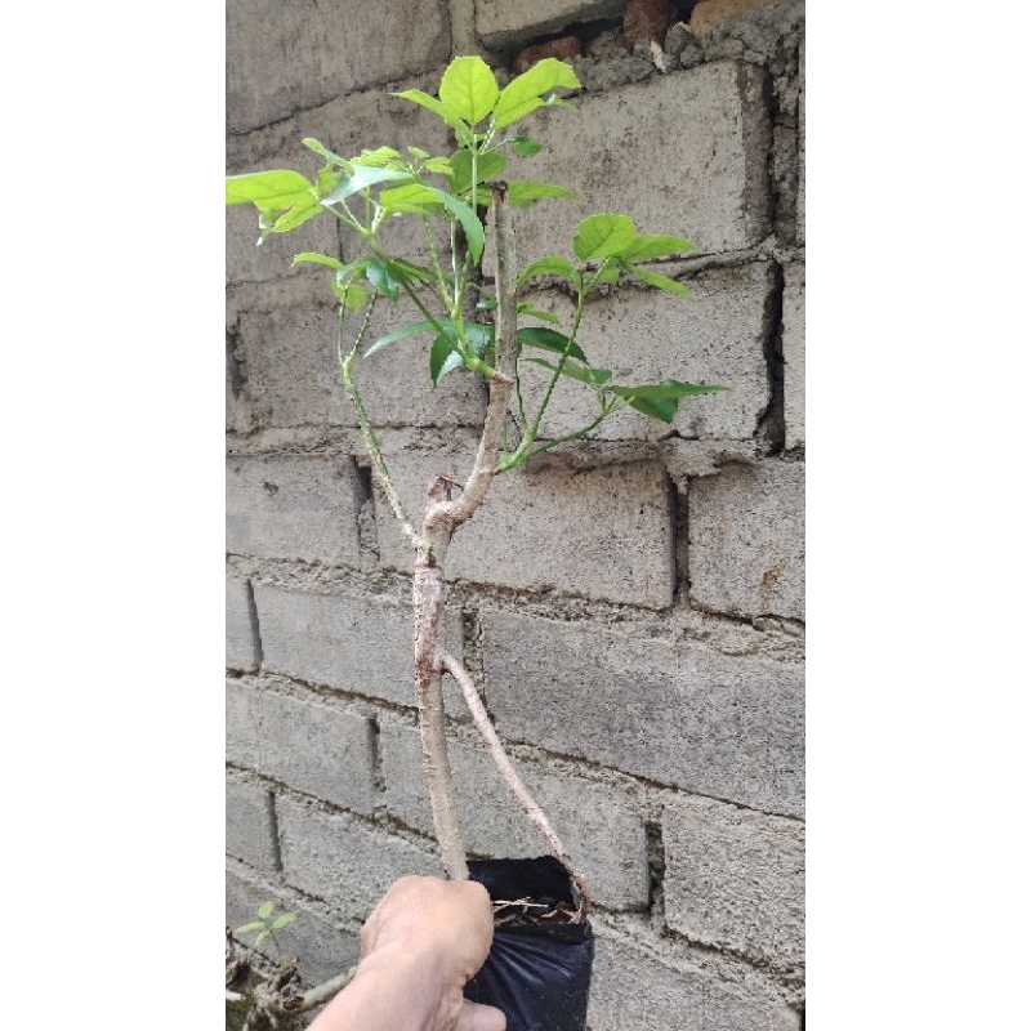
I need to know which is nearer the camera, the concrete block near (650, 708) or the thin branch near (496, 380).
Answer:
the thin branch
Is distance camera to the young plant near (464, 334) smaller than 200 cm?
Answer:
yes
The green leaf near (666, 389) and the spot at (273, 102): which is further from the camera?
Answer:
the spot at (273, 102)
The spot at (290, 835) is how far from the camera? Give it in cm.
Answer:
around 166.3 cm
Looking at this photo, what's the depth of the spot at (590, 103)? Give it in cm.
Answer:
around 121.4 cm
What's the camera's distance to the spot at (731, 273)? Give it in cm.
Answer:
around 116.1 cm
